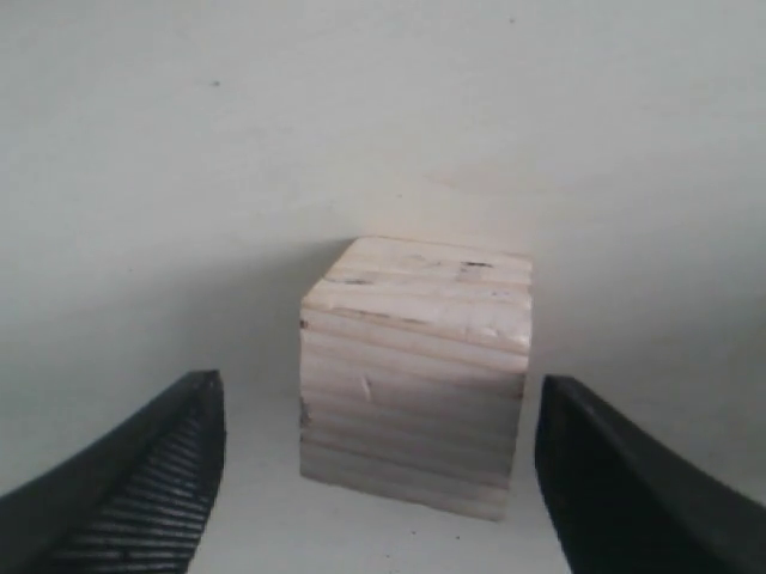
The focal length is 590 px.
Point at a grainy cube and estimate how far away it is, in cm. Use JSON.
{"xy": [413, 378], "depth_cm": 13.1}
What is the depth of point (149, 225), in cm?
19.4
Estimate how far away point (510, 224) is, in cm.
16.4
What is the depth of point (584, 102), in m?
0.149
